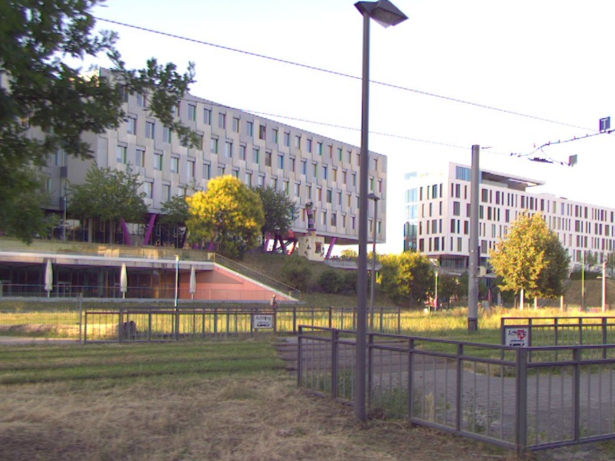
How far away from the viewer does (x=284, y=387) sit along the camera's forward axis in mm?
8071

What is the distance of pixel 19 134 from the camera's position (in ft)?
15.3

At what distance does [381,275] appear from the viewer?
238 feet

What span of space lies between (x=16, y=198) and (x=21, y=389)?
2.77 metres

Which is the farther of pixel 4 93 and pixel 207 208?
pixel 207 208

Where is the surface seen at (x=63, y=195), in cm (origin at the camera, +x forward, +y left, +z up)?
(6670, 2601, 353)

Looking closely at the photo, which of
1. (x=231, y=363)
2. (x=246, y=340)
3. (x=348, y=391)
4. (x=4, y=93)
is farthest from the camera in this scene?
(x=246, y=340)

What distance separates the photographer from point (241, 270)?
6742cm

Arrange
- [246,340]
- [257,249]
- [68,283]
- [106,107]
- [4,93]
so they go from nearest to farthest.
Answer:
1. [4,93]
2. [106,107]
3. [246,340]
4. [68,283]
5. [257,249]

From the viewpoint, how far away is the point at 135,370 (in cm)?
935

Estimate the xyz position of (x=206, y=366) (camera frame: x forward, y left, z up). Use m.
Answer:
(9.93, 1.63, -2.11)

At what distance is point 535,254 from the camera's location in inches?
2354

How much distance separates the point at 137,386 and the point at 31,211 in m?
2.77

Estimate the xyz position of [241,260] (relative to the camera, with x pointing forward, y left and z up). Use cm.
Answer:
(7096, 754, -336)

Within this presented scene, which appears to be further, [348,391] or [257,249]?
[257,249]

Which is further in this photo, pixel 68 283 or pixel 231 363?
pixel 68 283

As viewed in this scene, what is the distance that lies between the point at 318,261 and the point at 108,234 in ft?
83.9

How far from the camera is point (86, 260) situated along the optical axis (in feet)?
198

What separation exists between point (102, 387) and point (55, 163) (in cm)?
7877

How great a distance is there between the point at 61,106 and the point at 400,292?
72.9 m

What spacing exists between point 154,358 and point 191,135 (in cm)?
567

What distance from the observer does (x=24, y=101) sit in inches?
214

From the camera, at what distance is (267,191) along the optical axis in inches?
3146
